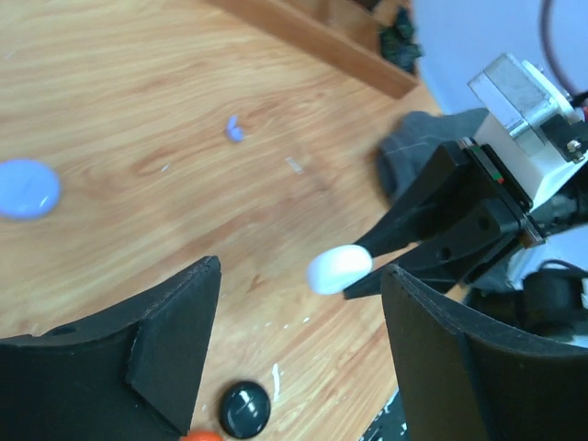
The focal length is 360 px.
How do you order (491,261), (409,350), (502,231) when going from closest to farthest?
(409,350) → (502,231) → (491,261)

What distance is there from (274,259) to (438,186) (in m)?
0.214

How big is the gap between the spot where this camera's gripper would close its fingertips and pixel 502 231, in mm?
119

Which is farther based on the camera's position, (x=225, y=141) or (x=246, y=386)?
(x=225, y=141)

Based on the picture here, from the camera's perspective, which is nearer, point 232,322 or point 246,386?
point 246,386

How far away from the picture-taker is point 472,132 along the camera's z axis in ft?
1.847

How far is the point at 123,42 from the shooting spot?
0.381 m

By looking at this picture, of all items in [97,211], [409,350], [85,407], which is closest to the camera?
[85,407]

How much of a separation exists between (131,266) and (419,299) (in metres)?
0.287

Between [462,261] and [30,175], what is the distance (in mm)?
330

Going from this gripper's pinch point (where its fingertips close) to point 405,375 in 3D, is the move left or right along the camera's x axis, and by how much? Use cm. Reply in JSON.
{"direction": "right", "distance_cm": 3.4}

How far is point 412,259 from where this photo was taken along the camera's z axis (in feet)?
0.776

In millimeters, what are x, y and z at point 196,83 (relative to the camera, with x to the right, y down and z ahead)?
(-120, -162, 413)

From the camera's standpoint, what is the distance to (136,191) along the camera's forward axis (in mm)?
341

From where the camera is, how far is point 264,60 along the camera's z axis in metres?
0.478

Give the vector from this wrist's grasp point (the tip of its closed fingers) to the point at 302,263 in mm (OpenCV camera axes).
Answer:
(4, 27, 264)

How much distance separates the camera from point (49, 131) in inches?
12.50

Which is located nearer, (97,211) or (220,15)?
(97,211)

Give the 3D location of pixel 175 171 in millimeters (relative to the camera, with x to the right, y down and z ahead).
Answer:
(-128, -54, 368)

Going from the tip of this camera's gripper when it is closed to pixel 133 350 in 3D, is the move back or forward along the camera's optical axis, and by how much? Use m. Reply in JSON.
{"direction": "back", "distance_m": 0.071}

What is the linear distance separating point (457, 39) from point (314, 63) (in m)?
0.333

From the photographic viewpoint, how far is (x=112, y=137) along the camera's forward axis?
0.345m

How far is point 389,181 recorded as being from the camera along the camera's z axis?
1.659 ft

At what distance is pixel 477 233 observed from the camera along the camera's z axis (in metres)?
0.207

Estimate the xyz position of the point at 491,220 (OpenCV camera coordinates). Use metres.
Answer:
(0.106, -0.002, 0.197)

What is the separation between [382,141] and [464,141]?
0.342 m

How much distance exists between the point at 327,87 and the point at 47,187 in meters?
0.384
